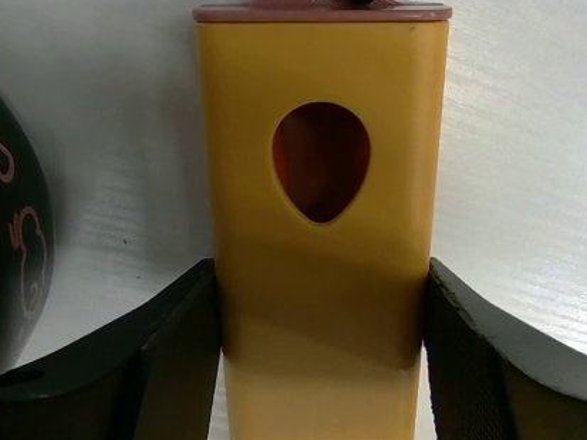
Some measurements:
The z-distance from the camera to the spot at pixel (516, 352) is 8.3 centimetres.
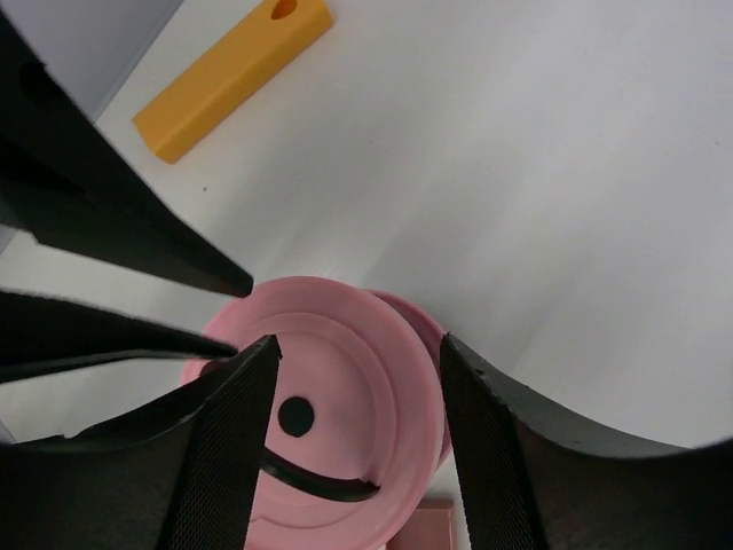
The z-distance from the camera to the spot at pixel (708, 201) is 29.8 centimetres.
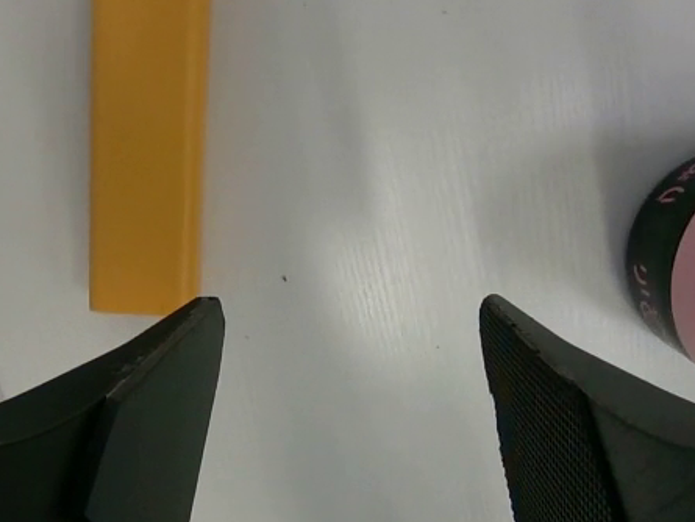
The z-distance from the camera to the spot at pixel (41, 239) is 30.7 centimetres.
